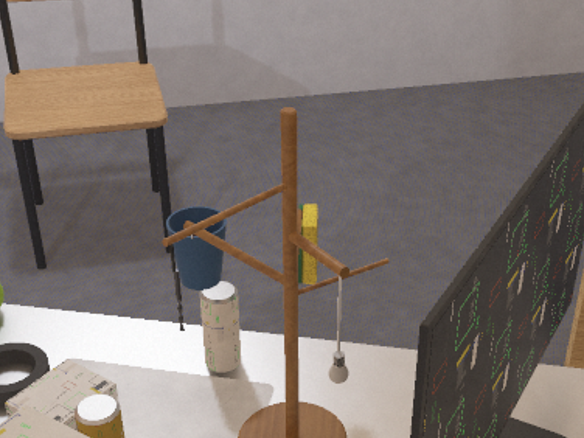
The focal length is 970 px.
Question: Report the depth value at the sponge located at 309,232.
a) 5.9 feet b) 4.2 feet
Answer: b) 4.2 feet

Question: I'd like the distance from the camera to the cup located at 198,250.
a) 3.9 feet b) 5.5 feet
Answer: a) 3.9 feet

Question: is the camera less than 8 feet away from the spot at pixel 312,247
a) Yes b) No
Answer: a) Yes

Question: Camera-to-spot at pixel 129,415 range?
a) 2.6 feet b) 4.5 feet
Answer: b) 4.5 feet

Question: Guess how far the spot at pixel 176,365 is from the lens.
a) 3.4 feet b) 2.4 feet c) 6.7 feet d) 4.7 feet
Answer: d) 4.7 feet

